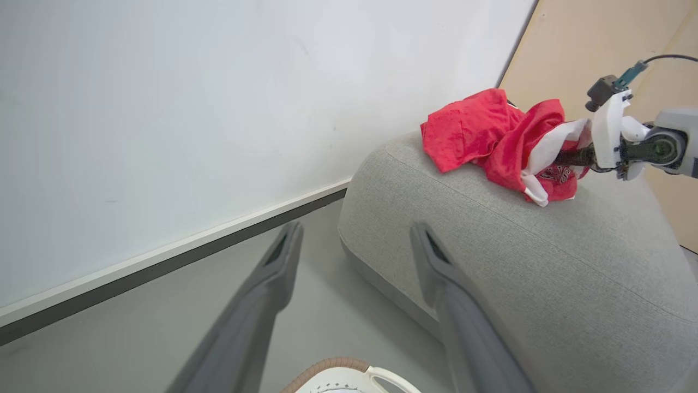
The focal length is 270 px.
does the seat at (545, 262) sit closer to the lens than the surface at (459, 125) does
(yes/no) Yes.
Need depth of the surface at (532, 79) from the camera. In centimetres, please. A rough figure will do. 128
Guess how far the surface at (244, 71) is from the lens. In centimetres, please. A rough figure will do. 45
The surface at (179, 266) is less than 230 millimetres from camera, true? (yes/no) No.
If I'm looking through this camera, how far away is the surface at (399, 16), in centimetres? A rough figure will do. 64
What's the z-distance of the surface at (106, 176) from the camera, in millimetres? 377
